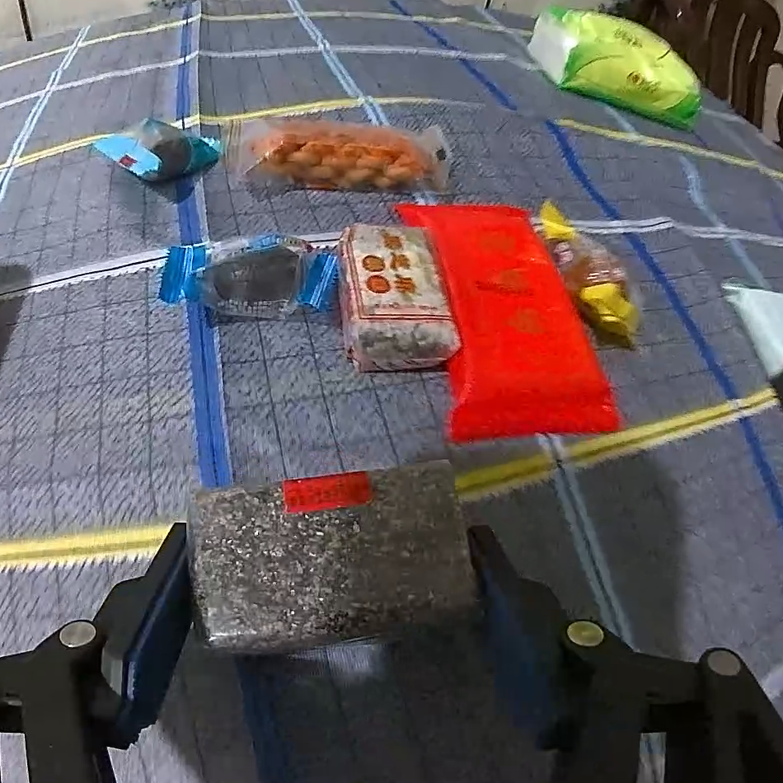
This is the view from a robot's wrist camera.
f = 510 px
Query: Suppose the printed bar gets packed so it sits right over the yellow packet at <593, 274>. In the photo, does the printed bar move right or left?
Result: right
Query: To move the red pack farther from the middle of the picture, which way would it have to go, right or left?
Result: right
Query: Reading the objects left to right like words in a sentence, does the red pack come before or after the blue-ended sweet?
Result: after
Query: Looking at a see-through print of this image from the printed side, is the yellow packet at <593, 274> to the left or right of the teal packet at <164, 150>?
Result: right
